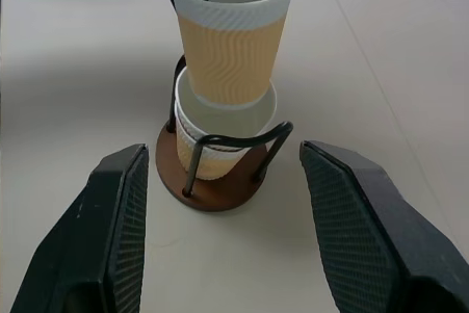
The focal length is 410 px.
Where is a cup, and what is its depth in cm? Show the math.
Position in the image: (231, 31)
Edges: (176, 10), (279, 37)
Size in pixels = √((279 - 176)² + (37 - 10)²) = 106 px
Physical size ≈ 6.3 cm
Depth = focal length × physical size / size in pixels = 410 × 6.3 / 106 = 24.4 cm
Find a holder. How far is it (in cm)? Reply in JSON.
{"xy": [222, 194], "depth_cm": 36.0}
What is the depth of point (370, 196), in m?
0.071
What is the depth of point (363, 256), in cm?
6.8
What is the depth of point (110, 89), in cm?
41.2
